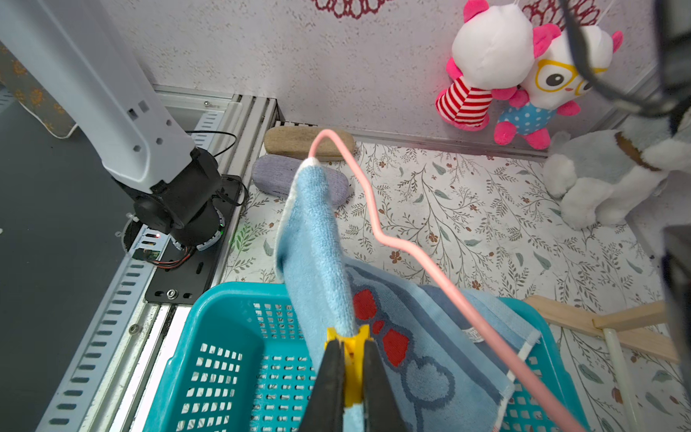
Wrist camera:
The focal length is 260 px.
Can you see whether the teal basket located at (232, 344) or the yellow clothespin located at (351, 368) is farther from the camera? Reply in plain English.
Of the teal basket located at (232, 344) and the yellow clothespin located at (351, 368), the more distant from the viewpoint is the teal basket.

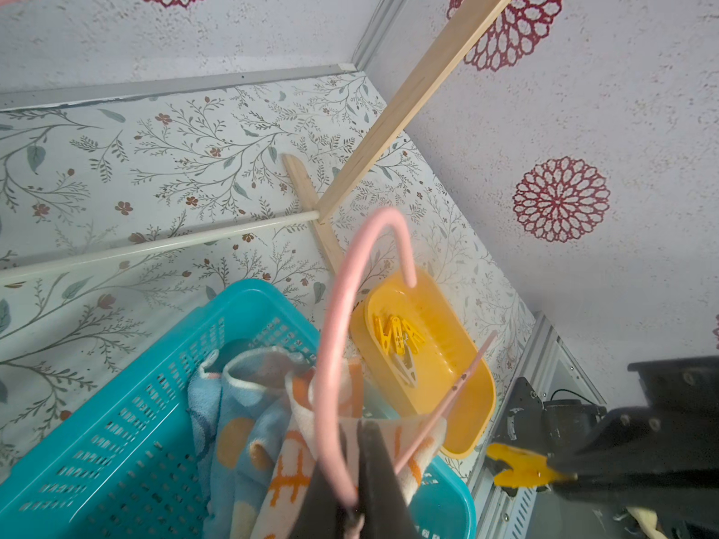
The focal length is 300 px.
Can you see whether the surface at (190, 233) or the surface at (285, 389) is farther from the camera? Reply in plain English.
Of the surface at (190, 233) and the surface at (285, 389), the more distant from the viewpoint is the surface at (190, 233).

